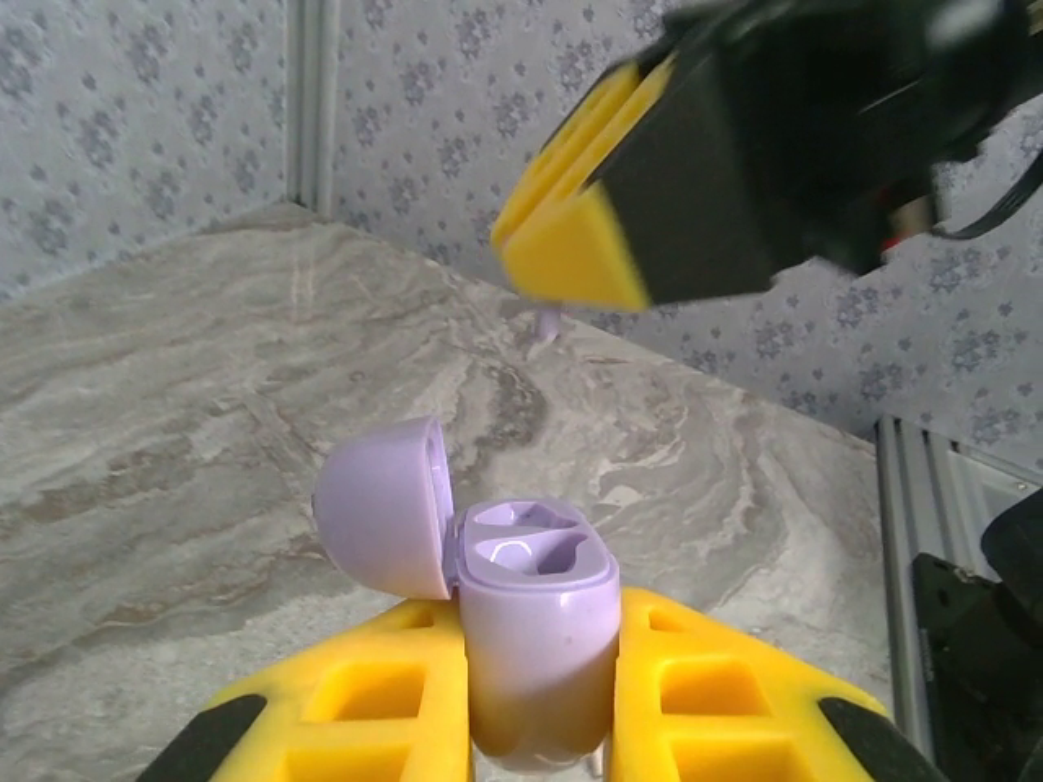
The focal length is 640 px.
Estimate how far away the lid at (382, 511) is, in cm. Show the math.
Real size ≈ 2.0 cm
Opposite edges: (382, 429), (382, 590)
Size in pixels = 590 − 429 = 161 px
Depth = focal length × real size / size in pixels = 640 × 2.0 / 161 = 8.0 cm
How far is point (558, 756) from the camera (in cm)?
7.5
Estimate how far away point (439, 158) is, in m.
0.739
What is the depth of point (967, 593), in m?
0.467
